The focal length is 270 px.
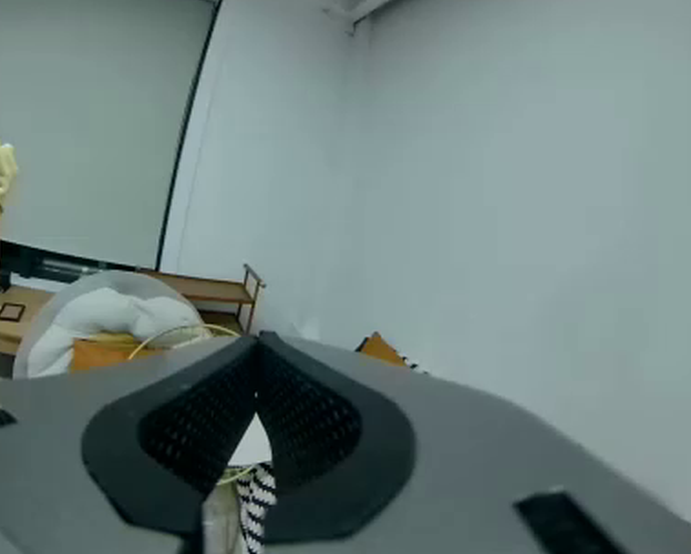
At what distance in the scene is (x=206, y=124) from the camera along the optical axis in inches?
51.37

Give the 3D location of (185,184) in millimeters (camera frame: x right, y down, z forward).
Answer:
(-935, -516, 1372)

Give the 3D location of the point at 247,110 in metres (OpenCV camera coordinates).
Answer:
(-0.569, -1.013, 1.401)

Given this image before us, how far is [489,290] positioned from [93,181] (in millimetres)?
2173

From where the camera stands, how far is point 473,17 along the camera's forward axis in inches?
39.76

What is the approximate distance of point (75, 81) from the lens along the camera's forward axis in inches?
33.18

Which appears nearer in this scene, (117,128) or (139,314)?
(139,314)

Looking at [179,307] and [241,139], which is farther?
[241,139]

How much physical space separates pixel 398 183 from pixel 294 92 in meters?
0.915

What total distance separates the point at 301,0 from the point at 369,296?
205.5 centimetres

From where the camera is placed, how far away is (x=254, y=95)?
54.70 inches

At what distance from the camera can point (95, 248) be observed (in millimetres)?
1307

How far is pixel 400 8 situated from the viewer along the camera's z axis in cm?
133.8

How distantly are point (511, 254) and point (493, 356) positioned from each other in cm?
39.6

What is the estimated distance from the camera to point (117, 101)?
105.1 centimetres

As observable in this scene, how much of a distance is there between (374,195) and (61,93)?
209.2cm

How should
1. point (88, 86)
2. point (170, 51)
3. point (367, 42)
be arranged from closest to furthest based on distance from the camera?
point (88, 86), point (170, 51), point (367, 42)

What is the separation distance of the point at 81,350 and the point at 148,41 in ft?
5.993

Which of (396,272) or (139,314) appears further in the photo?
(396,272)

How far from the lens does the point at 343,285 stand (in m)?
1.840

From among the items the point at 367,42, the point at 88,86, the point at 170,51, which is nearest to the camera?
the point at 88,86

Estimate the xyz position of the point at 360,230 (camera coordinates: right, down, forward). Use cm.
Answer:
(9.6, -28.3, 174.0)

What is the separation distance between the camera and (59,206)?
1.079 meters
